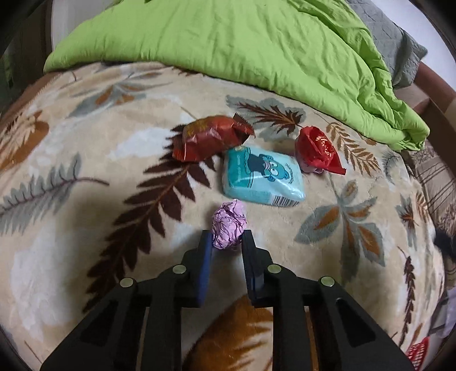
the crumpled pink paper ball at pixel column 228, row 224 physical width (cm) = 2.4
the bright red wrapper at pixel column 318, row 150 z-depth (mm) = 157
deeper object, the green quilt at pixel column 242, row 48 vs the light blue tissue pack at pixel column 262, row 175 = green quilt
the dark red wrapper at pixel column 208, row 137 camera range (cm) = 14.0
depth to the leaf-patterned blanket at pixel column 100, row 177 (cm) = 11.9
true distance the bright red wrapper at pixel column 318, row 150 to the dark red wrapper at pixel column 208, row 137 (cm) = 10.9
